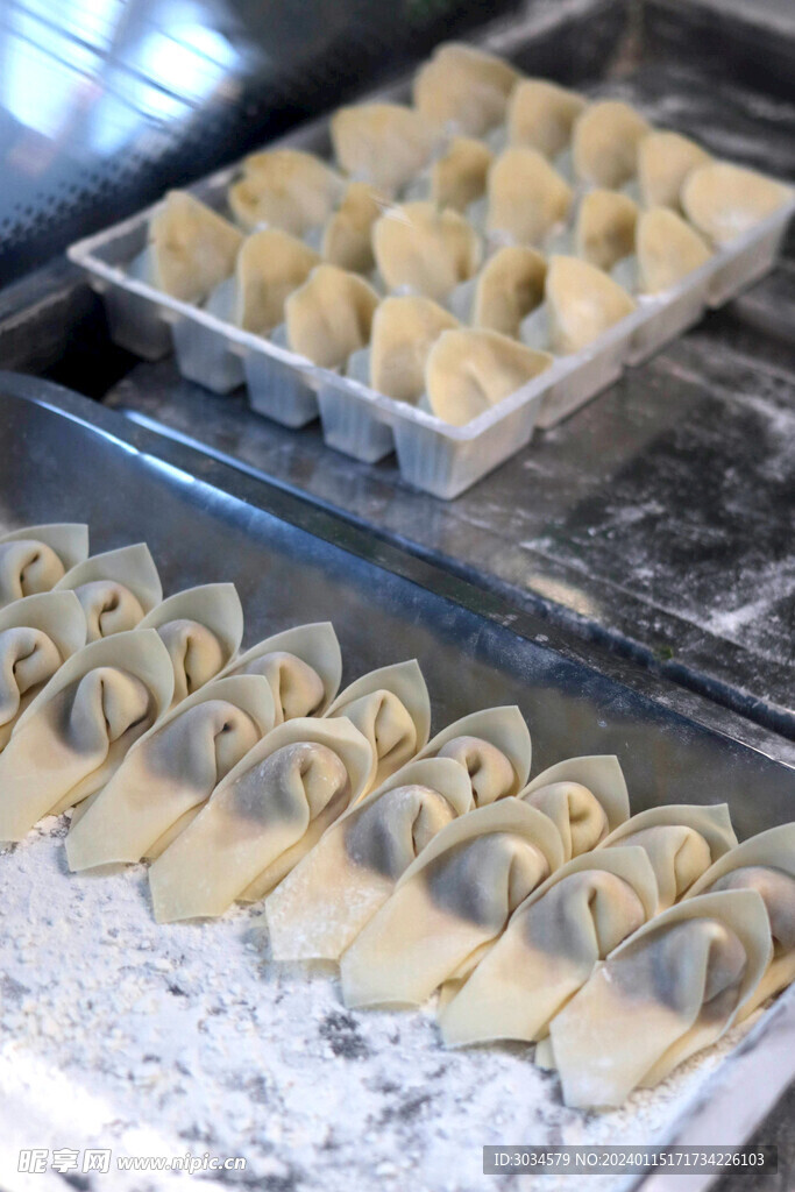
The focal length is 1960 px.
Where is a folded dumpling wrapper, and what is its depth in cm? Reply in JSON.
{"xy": [261, 816], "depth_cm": 46.4}
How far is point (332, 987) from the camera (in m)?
0.44
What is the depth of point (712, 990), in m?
0.43
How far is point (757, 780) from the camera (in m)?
0.46
